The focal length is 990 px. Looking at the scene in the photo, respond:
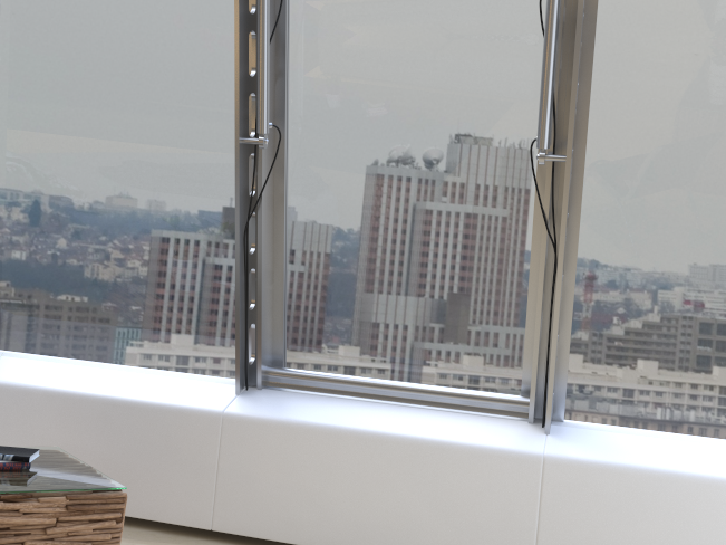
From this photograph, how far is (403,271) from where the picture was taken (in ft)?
16.4

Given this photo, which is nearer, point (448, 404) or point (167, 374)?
point (448, 404)

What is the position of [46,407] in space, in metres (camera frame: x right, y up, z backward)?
(-1.63, -0.69, -5.04)

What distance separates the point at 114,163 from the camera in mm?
5228

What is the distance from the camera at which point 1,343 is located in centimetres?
568

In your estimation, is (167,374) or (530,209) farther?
(167,374)

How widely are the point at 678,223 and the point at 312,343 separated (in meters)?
1.91

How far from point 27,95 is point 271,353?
1.92 metres

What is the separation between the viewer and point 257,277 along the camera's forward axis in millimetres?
5118

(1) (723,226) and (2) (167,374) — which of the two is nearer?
(1) (723,226)

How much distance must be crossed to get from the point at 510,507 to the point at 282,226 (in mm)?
1763

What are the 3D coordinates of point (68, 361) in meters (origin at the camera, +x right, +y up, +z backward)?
(-1.66, -0.50, -5.53)

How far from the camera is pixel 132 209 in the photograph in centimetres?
527

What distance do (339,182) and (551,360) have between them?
135 cm

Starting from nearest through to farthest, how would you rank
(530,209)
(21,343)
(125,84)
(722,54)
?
(722,54) < (530,209) < (125,84) < (21,343)

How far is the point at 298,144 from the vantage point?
16.3ft

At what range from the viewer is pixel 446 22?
4.64 m

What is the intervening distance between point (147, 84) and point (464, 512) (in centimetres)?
265

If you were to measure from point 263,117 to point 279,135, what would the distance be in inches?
11.3

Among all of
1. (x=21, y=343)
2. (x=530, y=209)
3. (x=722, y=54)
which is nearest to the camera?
(x=722, y=54)

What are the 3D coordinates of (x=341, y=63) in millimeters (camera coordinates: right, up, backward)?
(-104, 1020, -4806)

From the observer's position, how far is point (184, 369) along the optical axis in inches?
214

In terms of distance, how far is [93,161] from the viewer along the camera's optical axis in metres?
5.25
